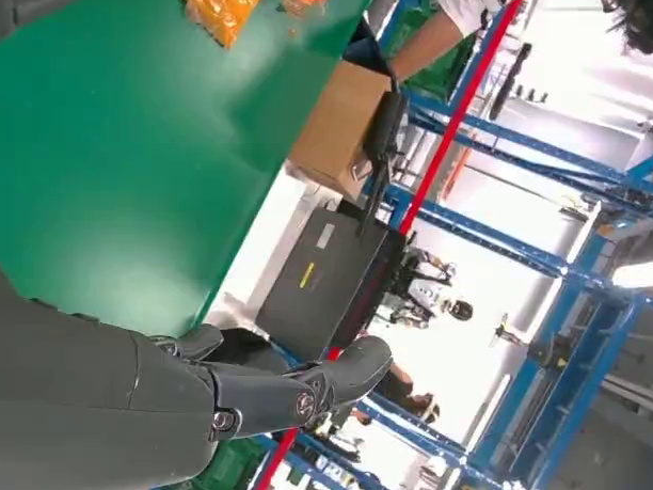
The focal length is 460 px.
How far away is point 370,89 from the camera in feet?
2.75

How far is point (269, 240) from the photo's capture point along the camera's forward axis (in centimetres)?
88.9

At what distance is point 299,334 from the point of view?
3.541 ft

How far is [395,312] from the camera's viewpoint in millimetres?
3903

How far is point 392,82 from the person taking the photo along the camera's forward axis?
0.86 meters

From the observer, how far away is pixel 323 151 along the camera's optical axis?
857mm

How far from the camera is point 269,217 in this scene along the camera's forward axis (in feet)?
2.89

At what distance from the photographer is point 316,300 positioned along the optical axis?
3.564ft

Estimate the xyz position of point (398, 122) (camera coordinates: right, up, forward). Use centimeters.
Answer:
(12.5, 21.9, 84.1)

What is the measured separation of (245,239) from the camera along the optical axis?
34.00 inches
